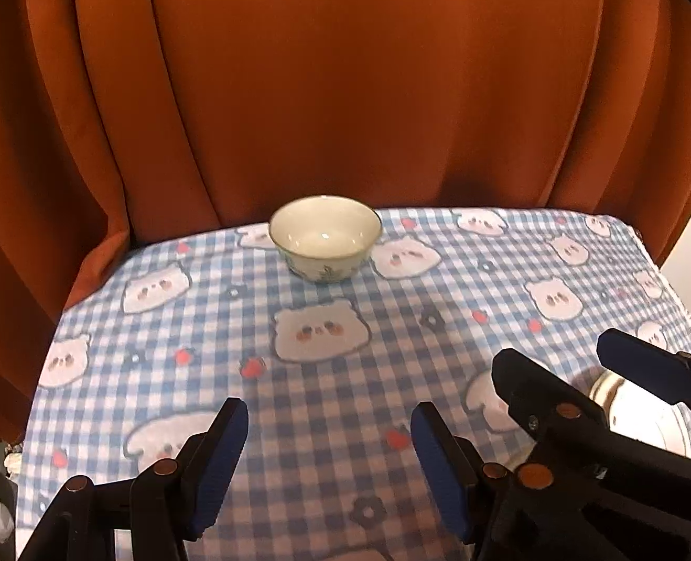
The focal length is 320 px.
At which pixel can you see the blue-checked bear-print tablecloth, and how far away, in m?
[323,374], 0.300 m

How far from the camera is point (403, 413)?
27.4 centimetres

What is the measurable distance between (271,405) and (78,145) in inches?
14.63

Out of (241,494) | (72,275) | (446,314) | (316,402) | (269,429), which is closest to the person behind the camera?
(241,494)

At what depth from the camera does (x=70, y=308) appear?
34.3 centimetres

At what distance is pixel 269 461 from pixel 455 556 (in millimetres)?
180

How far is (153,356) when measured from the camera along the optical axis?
302mm

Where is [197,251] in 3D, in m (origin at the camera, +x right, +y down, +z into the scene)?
(-0.211, -0.047, 0.430)

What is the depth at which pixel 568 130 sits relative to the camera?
0.418 m

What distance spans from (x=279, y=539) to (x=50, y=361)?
1.192 feet

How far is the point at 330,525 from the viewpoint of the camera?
7.80 inches

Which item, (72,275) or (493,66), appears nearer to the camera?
(493,66)

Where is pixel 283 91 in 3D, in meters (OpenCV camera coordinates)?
(-0.071, -0.233, 0.340)

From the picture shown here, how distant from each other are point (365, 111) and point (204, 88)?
0.204 metres

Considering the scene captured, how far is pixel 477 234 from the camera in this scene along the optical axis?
48.8 centimetres

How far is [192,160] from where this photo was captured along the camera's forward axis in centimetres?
36.4

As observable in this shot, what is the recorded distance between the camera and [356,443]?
0.826 feet

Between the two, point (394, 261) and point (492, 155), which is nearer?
point (394, 261)
